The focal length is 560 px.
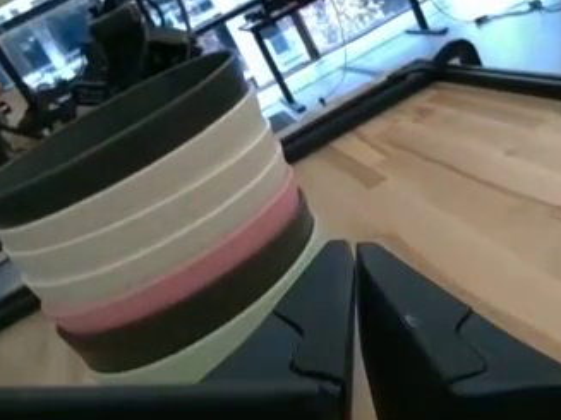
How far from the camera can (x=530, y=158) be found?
477mm

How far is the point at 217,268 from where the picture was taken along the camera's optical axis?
245 mm

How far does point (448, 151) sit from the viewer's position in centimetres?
57.1

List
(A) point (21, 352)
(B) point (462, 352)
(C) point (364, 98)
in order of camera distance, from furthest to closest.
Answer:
(C) point (364, 98) > (A) point (21, 352) > (B) point (462, 352)

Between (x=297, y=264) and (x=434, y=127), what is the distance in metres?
0.429

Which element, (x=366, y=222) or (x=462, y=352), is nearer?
(x=462, y=352)

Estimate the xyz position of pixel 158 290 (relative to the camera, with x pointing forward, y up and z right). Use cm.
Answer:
(24.0, -3.3, -5.1)

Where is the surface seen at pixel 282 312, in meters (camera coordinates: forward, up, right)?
(0.075, -0.014, 0.000)

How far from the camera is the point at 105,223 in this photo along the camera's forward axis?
0.747 ft

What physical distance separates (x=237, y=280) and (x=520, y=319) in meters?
0.184

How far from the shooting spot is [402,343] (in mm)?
77

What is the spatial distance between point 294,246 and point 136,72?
0.386m

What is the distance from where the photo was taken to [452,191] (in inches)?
19.57

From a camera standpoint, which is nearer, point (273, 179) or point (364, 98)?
point (273, 179)

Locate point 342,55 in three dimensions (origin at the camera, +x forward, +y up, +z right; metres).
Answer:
(4.580, 1.299, 0.523)

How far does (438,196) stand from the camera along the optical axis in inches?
19.68

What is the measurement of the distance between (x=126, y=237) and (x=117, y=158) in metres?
0.032

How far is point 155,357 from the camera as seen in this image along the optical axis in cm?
25.0

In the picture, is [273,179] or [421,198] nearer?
[273,179]

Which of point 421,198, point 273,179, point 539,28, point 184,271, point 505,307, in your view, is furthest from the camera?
point 539,28

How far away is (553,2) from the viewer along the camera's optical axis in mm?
3891

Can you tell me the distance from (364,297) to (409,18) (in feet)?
15.952

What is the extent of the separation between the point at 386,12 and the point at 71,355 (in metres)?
4.452
